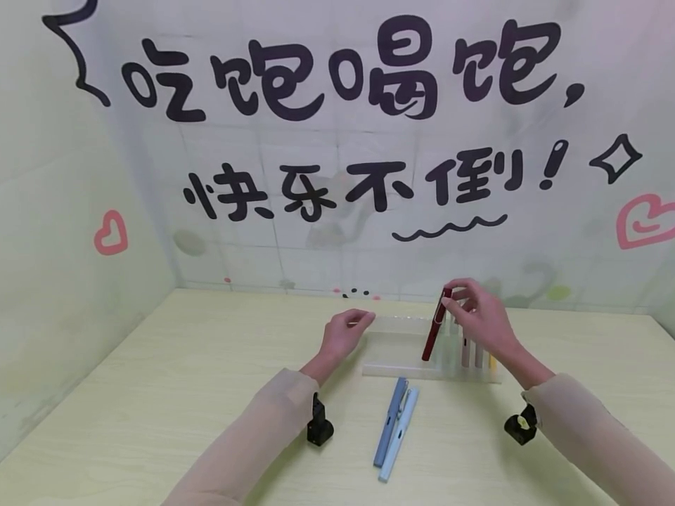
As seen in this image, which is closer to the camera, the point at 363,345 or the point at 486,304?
the point at 486,304

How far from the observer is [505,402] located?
1.569ft

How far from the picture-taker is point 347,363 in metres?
0.56

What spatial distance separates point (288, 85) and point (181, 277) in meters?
0.50

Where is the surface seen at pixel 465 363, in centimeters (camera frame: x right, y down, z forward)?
(20.4, 19.6, 52.0)

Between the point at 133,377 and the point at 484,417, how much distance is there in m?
0.54

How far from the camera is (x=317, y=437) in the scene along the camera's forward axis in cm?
43.1

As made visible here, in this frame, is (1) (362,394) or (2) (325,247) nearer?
(1) (362,394)

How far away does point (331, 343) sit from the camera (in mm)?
495

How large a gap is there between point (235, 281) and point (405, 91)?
0.52 metres

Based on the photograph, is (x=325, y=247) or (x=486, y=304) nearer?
(x=486, y=304)

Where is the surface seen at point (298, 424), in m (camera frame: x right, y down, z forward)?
(-0.044, 0.220, 0.399)

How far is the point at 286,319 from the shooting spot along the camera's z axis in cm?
65.2

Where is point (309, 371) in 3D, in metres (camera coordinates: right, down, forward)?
(-0.036, 0.173, 0.454)

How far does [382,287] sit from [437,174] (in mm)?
288

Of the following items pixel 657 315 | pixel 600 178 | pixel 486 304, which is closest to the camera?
pixel 486 304

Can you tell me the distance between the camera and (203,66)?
0.48m

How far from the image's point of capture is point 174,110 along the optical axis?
527 mm

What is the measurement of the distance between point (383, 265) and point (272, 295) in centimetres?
25.3

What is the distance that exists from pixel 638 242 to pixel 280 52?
0.67 meters

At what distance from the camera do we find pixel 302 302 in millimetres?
704

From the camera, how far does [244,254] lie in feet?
2.25

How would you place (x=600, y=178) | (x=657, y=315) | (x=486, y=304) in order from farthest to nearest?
(x=657, y=315)
(x=600, y=178)
(x=486, y=304)
